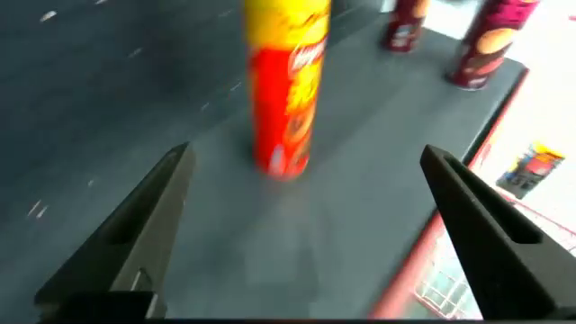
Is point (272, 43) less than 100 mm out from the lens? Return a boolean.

False

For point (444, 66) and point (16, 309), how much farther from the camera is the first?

by 242 mm

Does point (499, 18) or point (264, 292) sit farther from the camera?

Point (499, 18).

